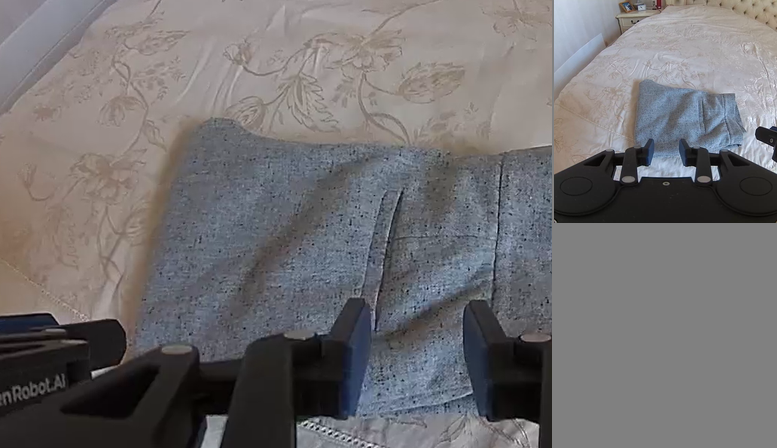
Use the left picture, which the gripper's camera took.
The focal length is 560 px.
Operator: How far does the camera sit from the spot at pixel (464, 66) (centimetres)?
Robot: 47.3 cm
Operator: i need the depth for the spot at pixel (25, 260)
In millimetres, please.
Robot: 509 mm
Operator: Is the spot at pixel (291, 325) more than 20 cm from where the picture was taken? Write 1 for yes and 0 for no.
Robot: 1
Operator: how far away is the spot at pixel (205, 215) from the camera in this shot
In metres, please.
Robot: 0.426 m
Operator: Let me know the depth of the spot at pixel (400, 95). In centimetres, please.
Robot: 47.5 cm
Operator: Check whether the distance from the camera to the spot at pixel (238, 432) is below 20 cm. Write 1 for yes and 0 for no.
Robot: 1
